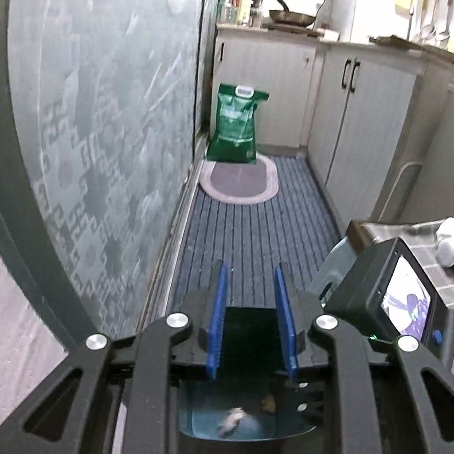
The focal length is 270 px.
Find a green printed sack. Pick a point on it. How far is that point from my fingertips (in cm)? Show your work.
Where the fingertips would meet: pixel (249, 271), depth ≈ 13.1 cm
Green printed sack: pixel (236, 124), depth ≈ 139.1 cm
Ahead = object depth - fingertip depth = 139.1 - 13.1 = 126.0 cm
Right of the fingertips ≈ -7.0 cm
Down from the fingertips ≈ -43.3 cm
Total distance = sqrt(ahead^2 + right^2 + down^2) = sqrt(126.0^2 + (-7.0)^2 + (-43.3)^2) = 133.4 cm
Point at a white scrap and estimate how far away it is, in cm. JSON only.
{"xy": [231, 421], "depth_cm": 43.8}
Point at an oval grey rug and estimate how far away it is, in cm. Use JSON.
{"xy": [239, 177], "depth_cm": 134.6}
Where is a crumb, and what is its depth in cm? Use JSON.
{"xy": [268, 404], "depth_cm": 47.5}
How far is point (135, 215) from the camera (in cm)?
46.9
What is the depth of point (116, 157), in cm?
35.8
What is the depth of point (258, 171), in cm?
142.5
